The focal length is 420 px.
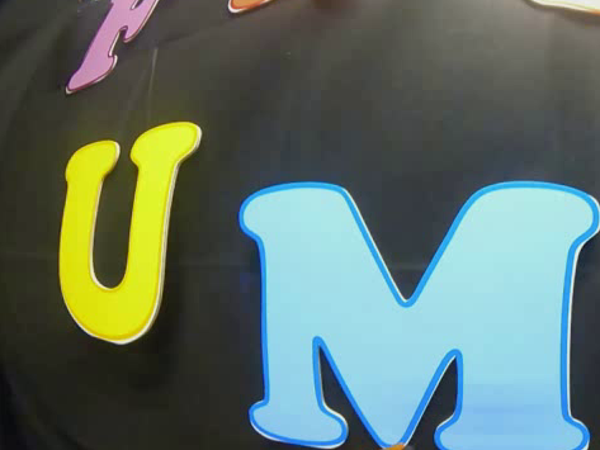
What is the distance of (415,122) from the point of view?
371 mm

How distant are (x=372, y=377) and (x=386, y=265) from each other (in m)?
0.12

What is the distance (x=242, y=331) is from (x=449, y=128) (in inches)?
12.32

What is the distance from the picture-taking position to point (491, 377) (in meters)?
0.29

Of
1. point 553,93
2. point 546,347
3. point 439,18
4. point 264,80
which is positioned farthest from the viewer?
point 264,80

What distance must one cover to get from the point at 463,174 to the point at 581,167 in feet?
0.36

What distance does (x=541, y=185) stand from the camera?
0.30m

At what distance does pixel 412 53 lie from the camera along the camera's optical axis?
390mm

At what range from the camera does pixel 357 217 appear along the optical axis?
375 mm

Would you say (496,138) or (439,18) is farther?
(439,18)

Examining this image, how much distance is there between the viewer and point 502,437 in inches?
11.18

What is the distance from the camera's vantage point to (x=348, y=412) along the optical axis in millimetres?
360

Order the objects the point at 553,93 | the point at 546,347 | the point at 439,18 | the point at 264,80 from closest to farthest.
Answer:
the point at 546,347
the point at 553,93
the point at 439,18
the point at 264,80

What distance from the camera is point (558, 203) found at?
28.7cm

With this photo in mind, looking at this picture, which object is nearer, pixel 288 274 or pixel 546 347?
pixel 546 347

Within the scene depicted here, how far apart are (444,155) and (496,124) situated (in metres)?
0.06

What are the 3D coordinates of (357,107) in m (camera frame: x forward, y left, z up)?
(0.403, -0.049, 0.137)

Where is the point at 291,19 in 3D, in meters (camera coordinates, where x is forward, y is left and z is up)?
(0.478, 0.049, 0.298)

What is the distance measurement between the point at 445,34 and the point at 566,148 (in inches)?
7.83

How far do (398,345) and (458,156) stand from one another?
8.01 inches

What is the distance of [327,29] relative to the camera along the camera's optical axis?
17.60 inches

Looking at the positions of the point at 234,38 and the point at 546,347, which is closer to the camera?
the point at 546,347

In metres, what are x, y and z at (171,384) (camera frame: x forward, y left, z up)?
(0.477, 0.190, -0.211)
